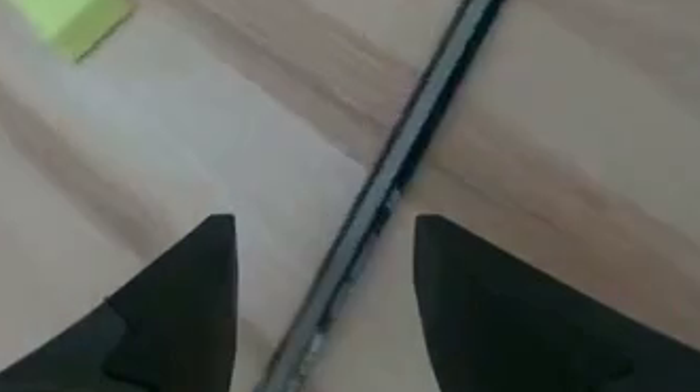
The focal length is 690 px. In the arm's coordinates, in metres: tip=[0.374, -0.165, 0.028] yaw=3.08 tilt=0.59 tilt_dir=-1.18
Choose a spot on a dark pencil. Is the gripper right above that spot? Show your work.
Dark pencil: pixel (431, 111)
Where the gripper would land: (358, 249)
Offset right in the picture ≈ 0.015 m
Offset up in the picture ≈ 0.027 m
Picture right, in the arm's axes = (cos(yaw), sin(yaw)) = (cos(3.08), sin(3.08)) = (-0.998, 0.062)
Picture up, in the arm's axes = (-sin(yaw), cos(yaw)) = (-0.062, -0.998)
Move = offset right × picture right + offset up × picture up = 0.015 × (-0.998, 0.062) + 0.027 × (-0.062, -0.998) = (-0.017, -0.026) m
Goal = tip + move = (0.374, -0.165) + (-0.017, -0.026) = (0.357, -0.191) m
Length of the move = √((-0.017)² + (-0.026)²) = 0.031 m
Lined up (within 0.02 m)? 0.031 ≥ 0.02, so no
